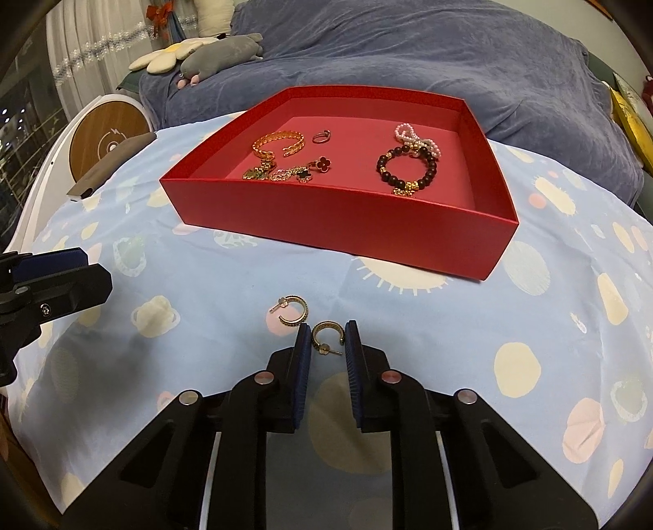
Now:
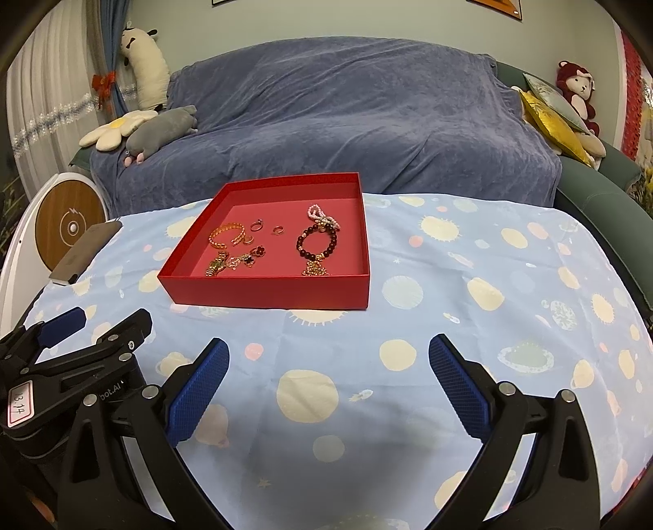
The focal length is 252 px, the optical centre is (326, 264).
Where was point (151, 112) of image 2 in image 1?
[212, 38]
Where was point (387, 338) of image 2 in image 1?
[508, 338]
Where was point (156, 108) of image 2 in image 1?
[218, 37]
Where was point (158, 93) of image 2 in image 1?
[221, 22]
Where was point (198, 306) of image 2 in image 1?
[213, 229]
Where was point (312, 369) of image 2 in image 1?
hidden
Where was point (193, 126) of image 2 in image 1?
[257, 54]
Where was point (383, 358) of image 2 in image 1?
[498, 373]
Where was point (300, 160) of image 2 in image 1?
hidden
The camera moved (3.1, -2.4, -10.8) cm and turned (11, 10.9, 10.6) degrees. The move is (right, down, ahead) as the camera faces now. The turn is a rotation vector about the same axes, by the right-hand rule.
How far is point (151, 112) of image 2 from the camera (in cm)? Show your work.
Same point in image 1: (212, 38)
Lens distortion: too large to triangulate
Depth by eye ≈ 100.1 cm
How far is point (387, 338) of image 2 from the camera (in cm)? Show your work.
Same point in image 1: (508, 338)
Lens distortion: too large to triangulate
Depth by eye ≈ 23.1 cm
